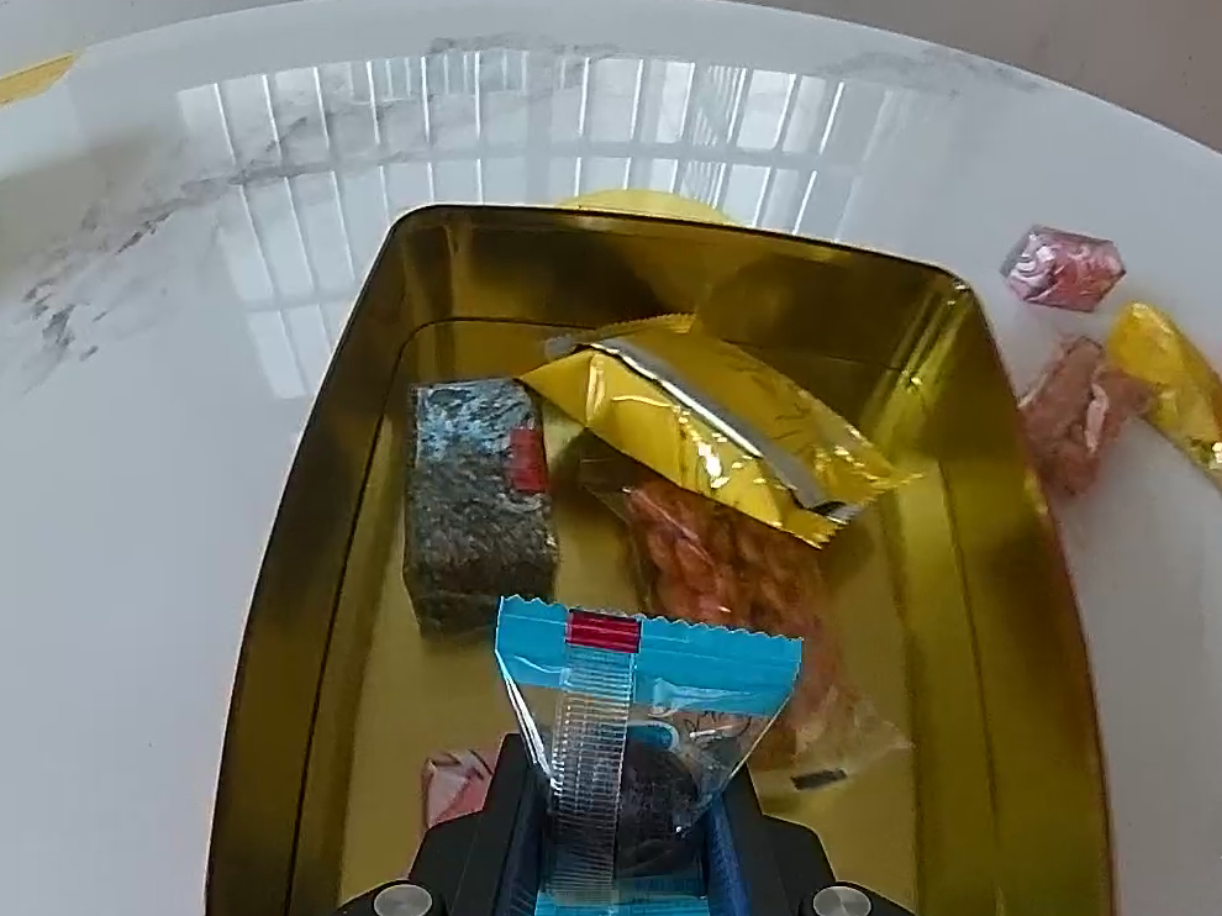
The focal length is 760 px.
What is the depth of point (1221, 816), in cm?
18.4
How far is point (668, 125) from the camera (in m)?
0.33
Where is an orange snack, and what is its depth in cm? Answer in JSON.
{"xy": [726, 566], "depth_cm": 18.3}
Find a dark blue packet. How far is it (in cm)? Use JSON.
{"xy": [479, 498], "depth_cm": 17.9}
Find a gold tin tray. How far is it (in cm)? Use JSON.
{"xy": [1022, 590], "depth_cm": 17.7}
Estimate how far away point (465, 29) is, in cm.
37.6
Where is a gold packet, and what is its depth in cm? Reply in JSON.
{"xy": [714, 430], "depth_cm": 17.9}
